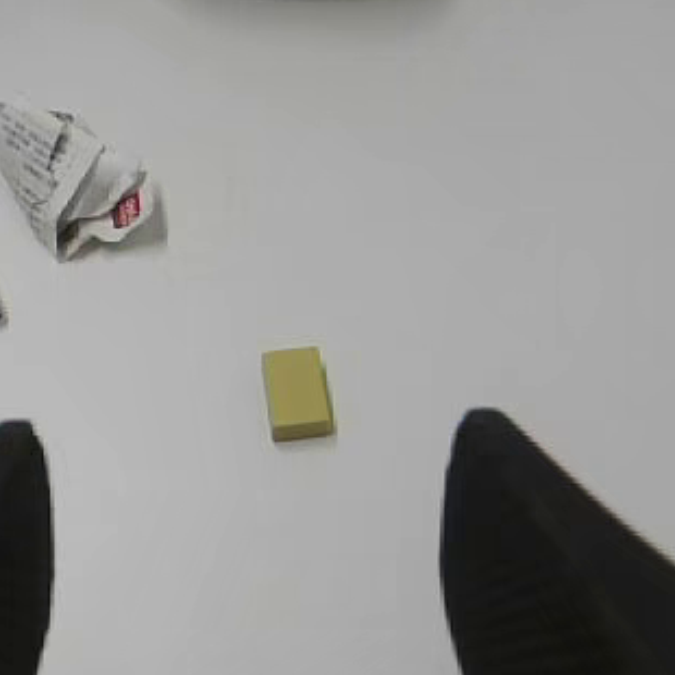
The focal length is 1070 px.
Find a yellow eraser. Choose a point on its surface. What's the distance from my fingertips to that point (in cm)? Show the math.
Where the fingertips would meet: pixel (251, 499), depth ≈ 12.1 cm
Yellow eraser: pixel (292, 371), depth ≈ 38.4 cm
Ahead = object depth - fingertip depth = 38.4 - 12.1 = 26.3 cm
Right of the fingertips ≈ 1.2 cm
Down from the fingertips ≈ 0.9 cm
Total distance = √(ahead² + right² + down²) = √(26.3² + 1.2² + 0.9²) = 26.3 cm
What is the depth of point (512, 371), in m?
0.394
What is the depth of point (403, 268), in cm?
42.4
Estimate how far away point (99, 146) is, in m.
0.425
